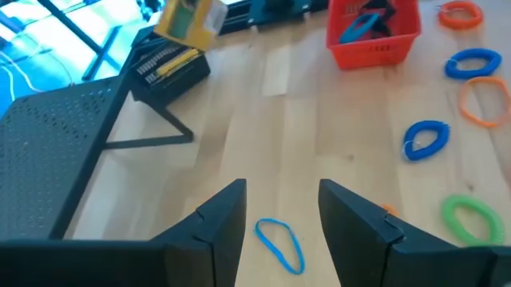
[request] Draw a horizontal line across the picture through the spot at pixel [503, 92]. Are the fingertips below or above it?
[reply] below
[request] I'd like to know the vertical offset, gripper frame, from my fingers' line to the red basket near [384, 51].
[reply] 57 millimeters up
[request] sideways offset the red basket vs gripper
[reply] 158 millimeters right
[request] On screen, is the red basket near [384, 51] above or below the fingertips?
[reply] above
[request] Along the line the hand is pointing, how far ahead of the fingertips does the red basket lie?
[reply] 270 millimeters
